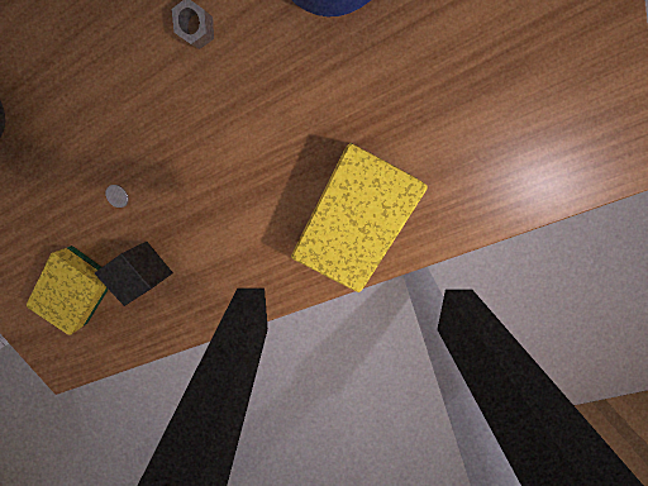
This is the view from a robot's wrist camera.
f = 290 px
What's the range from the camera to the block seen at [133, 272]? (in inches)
That's 10.8 in.
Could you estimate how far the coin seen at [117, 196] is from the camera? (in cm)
Somewhere near 28.8 cm.
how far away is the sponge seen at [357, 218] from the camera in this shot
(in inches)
Estimated at 9.1 in.
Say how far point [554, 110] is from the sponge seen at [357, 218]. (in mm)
I'd say 172 mm.
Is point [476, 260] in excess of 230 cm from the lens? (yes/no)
No.
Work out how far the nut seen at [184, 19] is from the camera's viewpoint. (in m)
About 0.226 m from the camera.
